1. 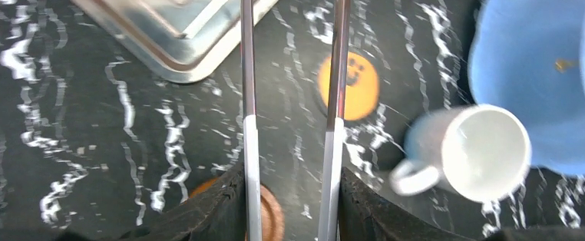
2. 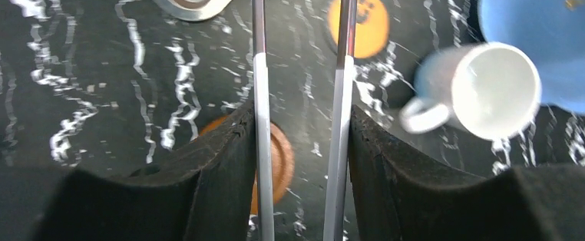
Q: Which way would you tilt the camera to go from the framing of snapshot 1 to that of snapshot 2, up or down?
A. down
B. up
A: A
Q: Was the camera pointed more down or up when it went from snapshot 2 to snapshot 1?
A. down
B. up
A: B
